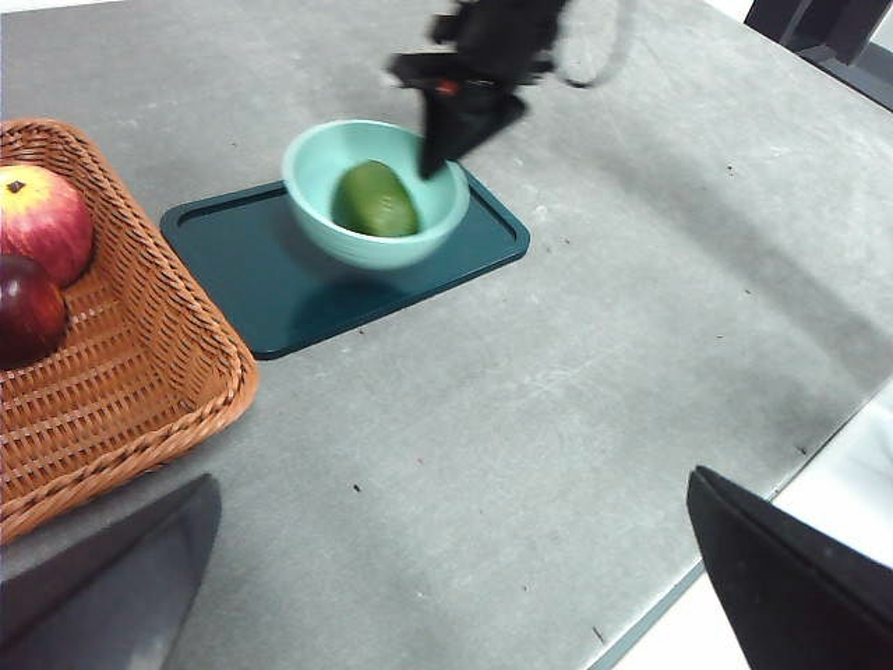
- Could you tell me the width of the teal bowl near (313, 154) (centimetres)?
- Around 12.7 cm across.
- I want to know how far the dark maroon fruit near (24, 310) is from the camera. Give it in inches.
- Roughly 13.9 in from the viewpoint.
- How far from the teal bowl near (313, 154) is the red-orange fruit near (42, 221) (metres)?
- 0.176 m or so.
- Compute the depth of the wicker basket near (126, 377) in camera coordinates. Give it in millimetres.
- 389 mm.
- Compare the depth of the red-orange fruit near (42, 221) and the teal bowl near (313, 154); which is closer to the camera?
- It looks like the red-orange fruit is nearer.
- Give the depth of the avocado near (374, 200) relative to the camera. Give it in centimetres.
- Roughly 45.6 cm from the viewpoint.
